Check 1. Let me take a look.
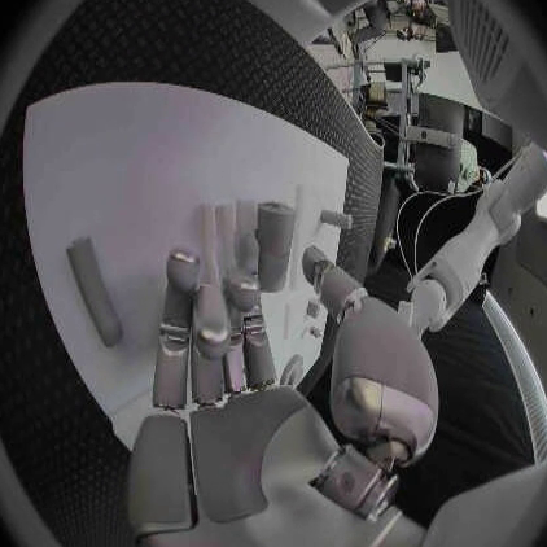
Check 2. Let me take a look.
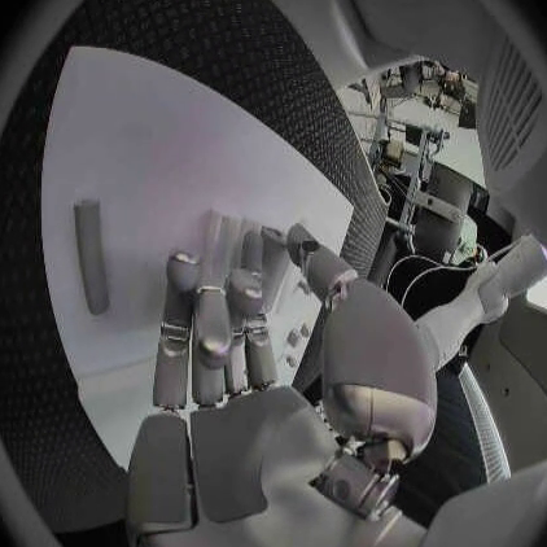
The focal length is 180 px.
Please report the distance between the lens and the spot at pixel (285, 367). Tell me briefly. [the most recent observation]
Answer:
13.3 inches from the camera.
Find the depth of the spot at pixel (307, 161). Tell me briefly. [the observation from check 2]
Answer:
Maybe 6.9 inches.
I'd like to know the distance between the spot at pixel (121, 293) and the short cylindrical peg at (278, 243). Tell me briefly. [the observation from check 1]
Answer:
Just about 4.6 inches.
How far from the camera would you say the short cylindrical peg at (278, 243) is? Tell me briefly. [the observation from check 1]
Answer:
It's about 5.5 inches away.
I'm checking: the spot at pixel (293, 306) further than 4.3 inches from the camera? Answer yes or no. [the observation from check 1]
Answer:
yes
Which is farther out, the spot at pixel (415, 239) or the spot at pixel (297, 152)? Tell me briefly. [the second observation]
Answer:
My answer is the spot at pixel (415, 239).
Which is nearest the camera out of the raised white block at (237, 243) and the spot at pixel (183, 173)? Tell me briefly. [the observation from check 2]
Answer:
The spot at pixel (183, 173) is closer.
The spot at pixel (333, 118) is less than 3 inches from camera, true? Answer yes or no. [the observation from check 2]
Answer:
no
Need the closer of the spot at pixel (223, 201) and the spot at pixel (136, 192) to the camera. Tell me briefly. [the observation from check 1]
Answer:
Should be the spot at pixel (136, 192).
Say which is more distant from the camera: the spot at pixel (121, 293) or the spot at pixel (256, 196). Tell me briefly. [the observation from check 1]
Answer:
Looks like the spot at pixel (256, 196).
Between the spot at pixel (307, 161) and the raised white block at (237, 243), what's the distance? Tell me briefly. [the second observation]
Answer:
Looks like 4.3 inches.
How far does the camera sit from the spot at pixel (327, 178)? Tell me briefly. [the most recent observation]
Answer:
I'd estimate 8.5 inches.
